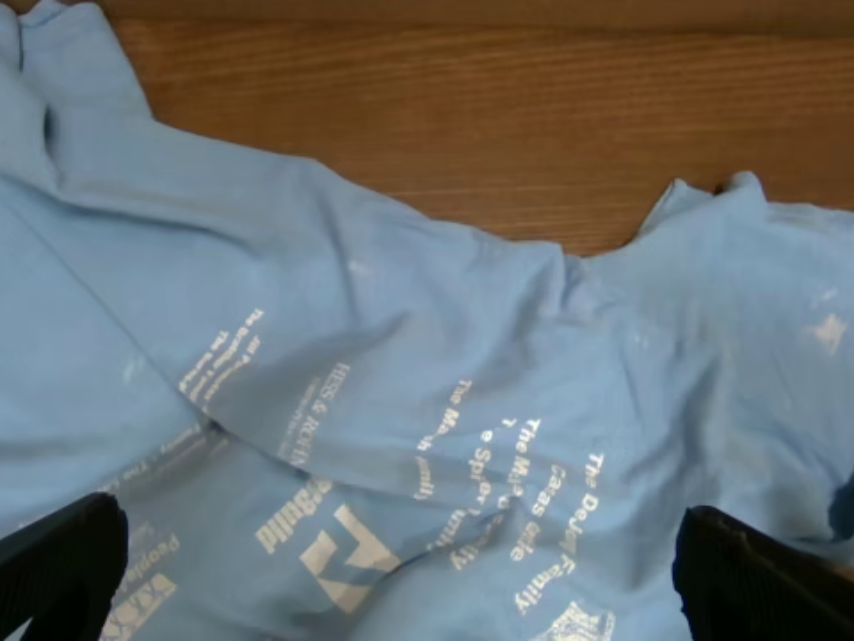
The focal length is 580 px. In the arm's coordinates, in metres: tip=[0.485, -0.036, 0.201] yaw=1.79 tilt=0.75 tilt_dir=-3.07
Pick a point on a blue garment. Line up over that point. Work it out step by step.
Blue garment: pixel (404, 412)
Going straight down, the gripper lands at: (346, 502)
Gap right in the image ≈ 0.030 m
Gap up in the image ≈ 0.046 m
Image right, in the arm's axes = (cos(yaw), sin(yaw)) = (cos(1.79), sin(1.79)) = (-0.217, 0.976)
Image up, in the arm's axes = (-sin(yaw), cos(yaw)) = (-0.976, -0.217)
Move = gap right × image right + gap up × image up = 0.030 × (-0.217, 0.976) + 0.046 × (-0.976, -0.217) = (-0.051, 0.019) m
Goal = tip + move = (0.485, -0.036) + (-0.051, 0.019) = (0.434, -0.017) m
Length of the move = √((-0.051)² + 0.019²) = 0.054 m
Lined up already (within 0.02 m)? 0.054 ≥ 0.02, so no
